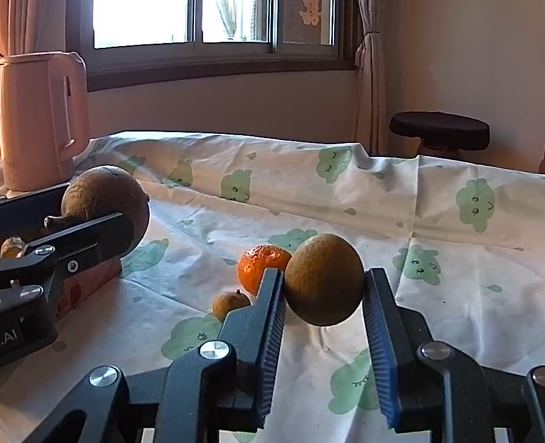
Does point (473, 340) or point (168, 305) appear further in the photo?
point (168, 305)

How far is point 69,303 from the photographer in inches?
10.41

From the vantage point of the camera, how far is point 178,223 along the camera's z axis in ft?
1.33

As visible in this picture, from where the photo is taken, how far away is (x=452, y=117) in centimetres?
200.9

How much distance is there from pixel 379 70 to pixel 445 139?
0.71 meters

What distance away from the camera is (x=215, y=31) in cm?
159.7

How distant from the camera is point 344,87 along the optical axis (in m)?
2.22

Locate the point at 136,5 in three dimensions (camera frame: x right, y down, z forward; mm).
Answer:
(-589, -859, 1268)

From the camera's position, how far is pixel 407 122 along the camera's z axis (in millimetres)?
1951

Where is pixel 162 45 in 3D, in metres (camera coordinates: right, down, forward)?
(-0.477, -0.710, 1.370)

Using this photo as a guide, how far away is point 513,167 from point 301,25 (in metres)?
1.63

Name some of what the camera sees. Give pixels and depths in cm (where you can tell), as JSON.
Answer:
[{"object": "small brown fruit", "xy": [229, 303]}, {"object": "orange tangerine", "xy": [262, 265]}, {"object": "brown kiwi", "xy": [323, 279], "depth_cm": 10.8}]

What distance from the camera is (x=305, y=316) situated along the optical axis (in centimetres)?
11.2

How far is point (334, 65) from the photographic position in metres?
2.10

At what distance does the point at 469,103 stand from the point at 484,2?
2.310 ft

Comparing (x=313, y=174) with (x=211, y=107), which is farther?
(x=211, y=107)

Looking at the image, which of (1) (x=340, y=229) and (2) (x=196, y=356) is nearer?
(2) (x=196, y=356)

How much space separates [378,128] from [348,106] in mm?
248
